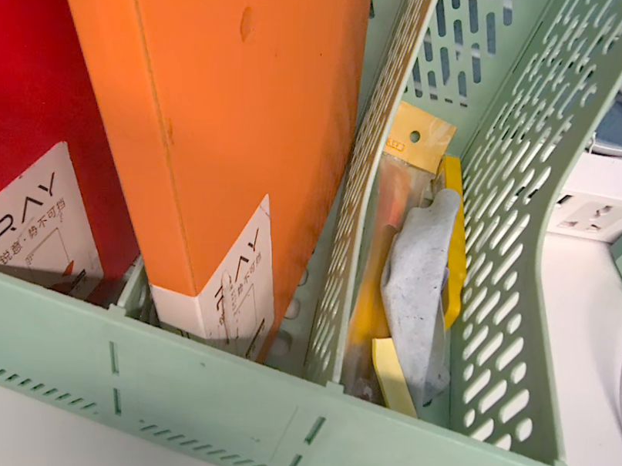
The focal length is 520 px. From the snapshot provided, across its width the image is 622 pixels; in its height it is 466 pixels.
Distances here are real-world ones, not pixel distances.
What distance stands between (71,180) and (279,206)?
0.303 ft

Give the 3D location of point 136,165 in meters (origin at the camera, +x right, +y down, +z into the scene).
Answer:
(-0.050, -0.018, 0.143)

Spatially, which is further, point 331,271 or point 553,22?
point 553,22

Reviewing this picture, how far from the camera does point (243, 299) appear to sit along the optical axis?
218mm

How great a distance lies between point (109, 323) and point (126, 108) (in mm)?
76

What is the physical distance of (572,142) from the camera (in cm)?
24.7

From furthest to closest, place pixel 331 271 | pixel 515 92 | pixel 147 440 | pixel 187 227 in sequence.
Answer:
pixel 515 92 > pixel 331 271 > pixel 147 440 > pixel 187 227

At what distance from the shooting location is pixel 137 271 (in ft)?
0.612

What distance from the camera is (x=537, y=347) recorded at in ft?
0.721

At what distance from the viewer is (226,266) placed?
0.192 m

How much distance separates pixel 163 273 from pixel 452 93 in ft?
0.880

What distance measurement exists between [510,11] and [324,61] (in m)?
0.149

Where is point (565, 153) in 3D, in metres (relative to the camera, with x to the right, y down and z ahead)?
(0.113, -0.033, 0.249)

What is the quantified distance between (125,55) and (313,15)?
116 mm

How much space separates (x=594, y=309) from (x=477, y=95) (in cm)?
15.2

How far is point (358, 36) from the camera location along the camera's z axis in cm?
32.2

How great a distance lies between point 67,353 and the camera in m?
0.194

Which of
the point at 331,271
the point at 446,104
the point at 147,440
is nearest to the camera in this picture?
the point at 147,440

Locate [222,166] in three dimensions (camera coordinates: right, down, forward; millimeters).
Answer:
(-30, -20, 170)

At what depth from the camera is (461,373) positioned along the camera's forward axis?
282mm

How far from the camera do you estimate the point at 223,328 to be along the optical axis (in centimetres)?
20.3

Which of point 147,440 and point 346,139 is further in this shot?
point 346,139

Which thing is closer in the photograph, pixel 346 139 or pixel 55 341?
pixel 55 341
